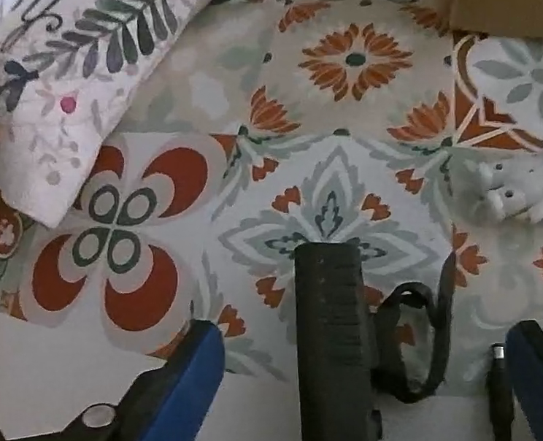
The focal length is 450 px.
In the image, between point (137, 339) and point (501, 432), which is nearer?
point (501, 432)

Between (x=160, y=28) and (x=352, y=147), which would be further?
(x=160, y=28)

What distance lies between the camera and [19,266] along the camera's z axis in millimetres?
191

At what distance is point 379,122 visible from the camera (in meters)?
0.185

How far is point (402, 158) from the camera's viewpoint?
0.174m

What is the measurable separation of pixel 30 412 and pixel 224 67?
0.186 m

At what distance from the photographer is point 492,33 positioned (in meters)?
0.192

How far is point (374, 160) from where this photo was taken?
17.6 centimetres

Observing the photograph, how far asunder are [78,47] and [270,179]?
0.106 meters

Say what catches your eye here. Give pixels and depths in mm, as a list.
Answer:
- black flashlight [333,356]: 118 mm

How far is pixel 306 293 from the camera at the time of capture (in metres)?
0.129

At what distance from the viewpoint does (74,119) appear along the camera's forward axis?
176 millimetres

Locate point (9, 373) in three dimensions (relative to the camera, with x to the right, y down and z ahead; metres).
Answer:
(-0.119, 0.066, 0.167)

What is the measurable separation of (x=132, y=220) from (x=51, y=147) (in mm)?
47

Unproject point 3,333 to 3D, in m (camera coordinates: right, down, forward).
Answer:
(-0.127, 0.051, 0.177)

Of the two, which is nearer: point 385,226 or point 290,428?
point 290,428

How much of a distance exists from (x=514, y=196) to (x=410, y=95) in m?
0.072

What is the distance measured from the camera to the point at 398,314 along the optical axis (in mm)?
134
